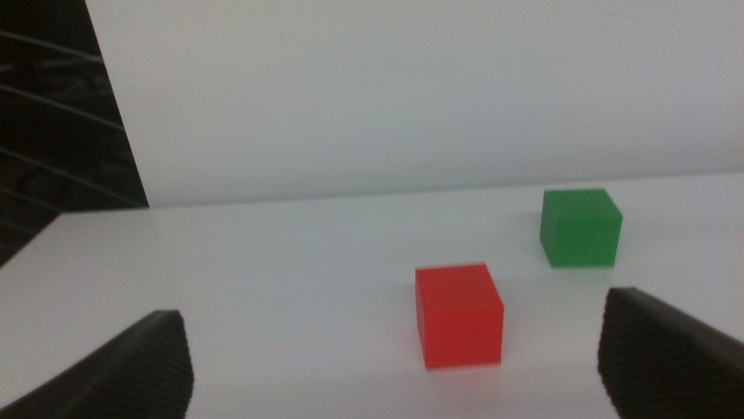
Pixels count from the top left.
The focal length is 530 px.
Does the red cube at (458, 314) lie closer than 10 centimeters to the tips of the claw? Reply YES or NO. Answer: NO
distance gripper fingertips→the green cube at (580, 227) (cm)? Round it. Answer: 35
